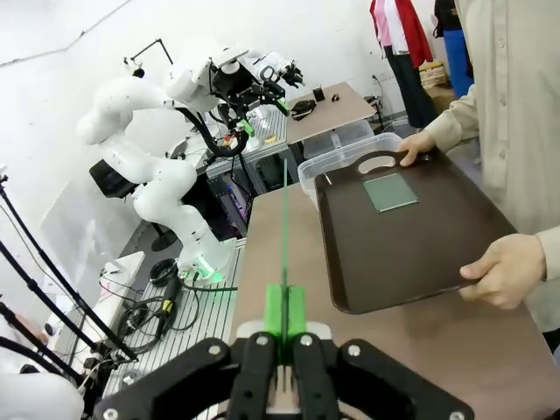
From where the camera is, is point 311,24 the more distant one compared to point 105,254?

yes

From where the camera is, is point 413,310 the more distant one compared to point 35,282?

no

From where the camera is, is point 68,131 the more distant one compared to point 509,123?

yes

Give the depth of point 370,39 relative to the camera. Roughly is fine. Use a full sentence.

Looking through the camera, point 370,39 is about 2.6 m away.

